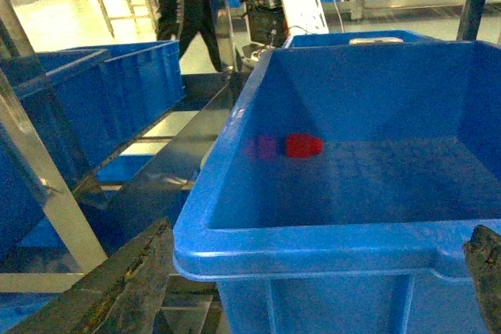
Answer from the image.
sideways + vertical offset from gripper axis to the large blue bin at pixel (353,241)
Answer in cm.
right 1.9cm / down 4.2cm
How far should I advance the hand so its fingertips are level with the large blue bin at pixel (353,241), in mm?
39mm
